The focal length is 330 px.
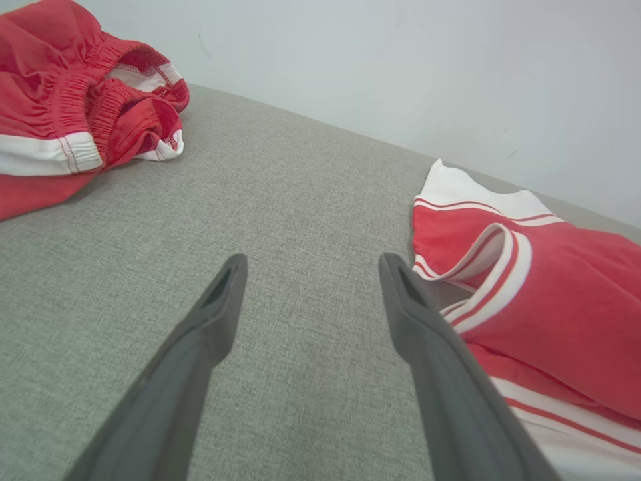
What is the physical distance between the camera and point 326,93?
0.58 metres

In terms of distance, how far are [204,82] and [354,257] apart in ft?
1.78

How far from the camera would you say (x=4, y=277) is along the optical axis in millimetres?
159

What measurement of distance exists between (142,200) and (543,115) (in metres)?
0.61

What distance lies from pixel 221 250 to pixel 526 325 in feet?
0.57

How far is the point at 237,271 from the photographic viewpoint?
0.10 meters

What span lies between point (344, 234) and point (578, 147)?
552mm

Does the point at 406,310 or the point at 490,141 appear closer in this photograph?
the point at 406,310

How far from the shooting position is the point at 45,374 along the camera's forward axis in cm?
13.4

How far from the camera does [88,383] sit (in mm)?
136

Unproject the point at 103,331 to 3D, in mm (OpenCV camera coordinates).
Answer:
(-109, 46, 152)

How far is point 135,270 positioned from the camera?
179 mm

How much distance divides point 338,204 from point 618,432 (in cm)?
22.5

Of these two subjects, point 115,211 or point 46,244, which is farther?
point 115,211

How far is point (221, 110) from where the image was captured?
1.216 feet

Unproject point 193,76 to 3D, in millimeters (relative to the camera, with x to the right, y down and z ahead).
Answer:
(-237, -308, 595)

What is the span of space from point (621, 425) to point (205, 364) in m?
0.23

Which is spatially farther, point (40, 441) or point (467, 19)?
point (467, 19)

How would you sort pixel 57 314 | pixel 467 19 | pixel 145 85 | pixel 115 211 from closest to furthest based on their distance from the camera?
pixel 57 314, pixel 115 211, pixel 145 85, pixel 467 19

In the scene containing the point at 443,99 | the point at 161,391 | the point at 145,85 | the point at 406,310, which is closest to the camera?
the point at 161,391

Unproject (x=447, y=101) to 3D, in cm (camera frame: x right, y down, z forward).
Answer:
(21.4, -23.6, 55.2)

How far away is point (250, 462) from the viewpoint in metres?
0.13

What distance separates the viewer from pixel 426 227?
250 millimetres
